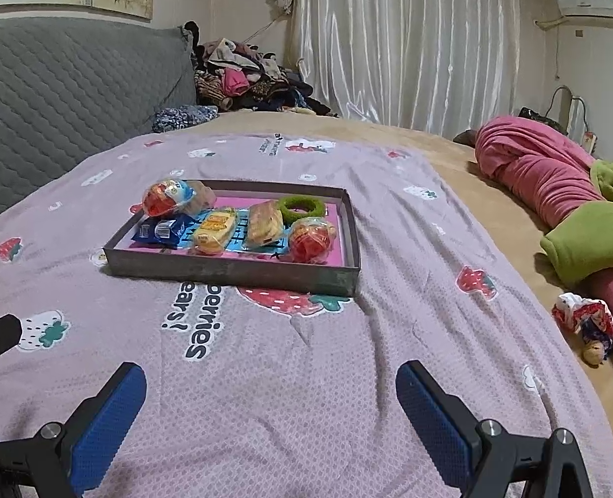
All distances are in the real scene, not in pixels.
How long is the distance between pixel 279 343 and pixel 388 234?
0.255 meters

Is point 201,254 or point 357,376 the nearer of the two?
point 357,376

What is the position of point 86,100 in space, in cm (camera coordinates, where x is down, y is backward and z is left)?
(-53.7, -74.9, 72.5)

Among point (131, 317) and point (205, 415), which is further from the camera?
point (131, 317)

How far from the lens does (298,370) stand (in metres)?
0.222

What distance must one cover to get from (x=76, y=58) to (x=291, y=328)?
1118 millimetres

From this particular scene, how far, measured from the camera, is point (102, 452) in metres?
0.057

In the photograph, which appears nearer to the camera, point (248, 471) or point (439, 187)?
point (248, 471)

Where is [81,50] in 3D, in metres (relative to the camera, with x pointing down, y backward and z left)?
(-0.731, -0.669, 0.745)

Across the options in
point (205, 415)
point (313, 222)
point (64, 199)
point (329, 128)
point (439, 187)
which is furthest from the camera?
point (329, 128)

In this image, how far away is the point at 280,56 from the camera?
2323mm

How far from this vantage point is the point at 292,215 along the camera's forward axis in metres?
0.436

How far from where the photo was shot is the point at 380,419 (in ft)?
0.618

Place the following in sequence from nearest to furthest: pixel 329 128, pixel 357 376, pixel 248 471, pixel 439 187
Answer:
pixel 248 471
pixel 357 376
pixel 439 187
pixel 329 128

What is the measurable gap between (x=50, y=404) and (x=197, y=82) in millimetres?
1940

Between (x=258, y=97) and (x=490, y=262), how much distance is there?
1781 mm

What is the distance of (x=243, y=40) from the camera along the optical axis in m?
2.224

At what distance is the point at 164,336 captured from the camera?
0.243m

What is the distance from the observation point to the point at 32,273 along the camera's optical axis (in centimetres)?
28.6

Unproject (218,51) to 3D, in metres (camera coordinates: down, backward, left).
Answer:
(-1.387, -1.724, 0.558)

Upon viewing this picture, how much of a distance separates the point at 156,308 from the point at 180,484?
0.613ft

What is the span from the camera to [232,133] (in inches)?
37.52

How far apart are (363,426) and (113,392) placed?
0.169 m
